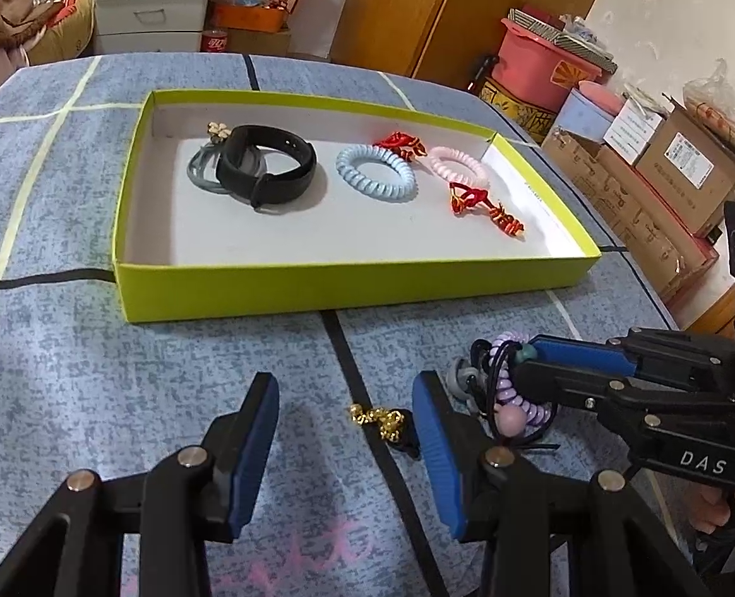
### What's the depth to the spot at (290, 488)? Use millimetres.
118 millimetres.

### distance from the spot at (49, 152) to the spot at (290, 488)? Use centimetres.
23.4 centimetres.

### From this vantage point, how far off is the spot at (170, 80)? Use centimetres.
25.6 centimetres.

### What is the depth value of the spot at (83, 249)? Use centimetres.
14.0 centimetres.

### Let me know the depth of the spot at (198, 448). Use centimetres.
7.7 centimetres.

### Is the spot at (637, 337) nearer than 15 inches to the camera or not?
Yes.

